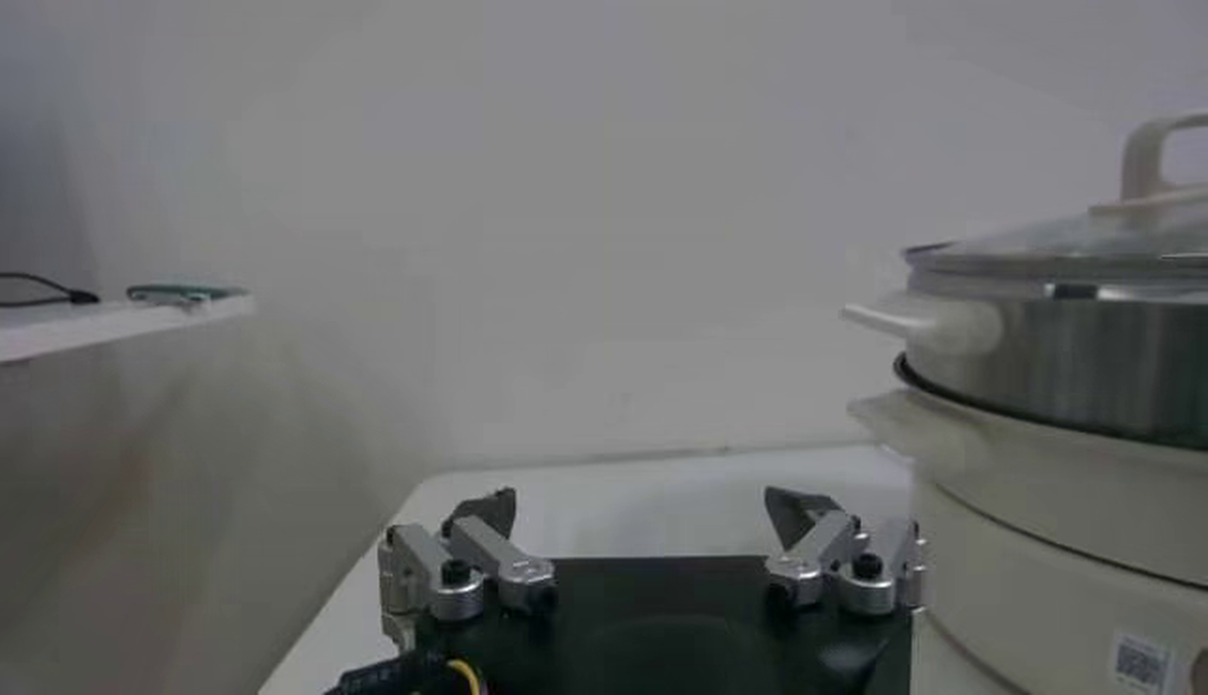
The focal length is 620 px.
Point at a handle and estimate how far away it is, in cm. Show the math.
Position in the image: (954, 327)
Edge pixels: (842, 311), (1001, 333)
Span in pixels = √((1001 - 842)² + (333 - 311)²) = 161 px
Real span ≈ 7.9 cm
Distance from the camera = focal length · real span / span in pixels = 620 · 7.9 / 161 = 30.4 cm
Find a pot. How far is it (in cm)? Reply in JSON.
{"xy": [1046, 314], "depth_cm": 26.2}
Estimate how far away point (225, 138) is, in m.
0.629
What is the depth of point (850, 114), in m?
0.617
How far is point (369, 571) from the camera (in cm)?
45.8
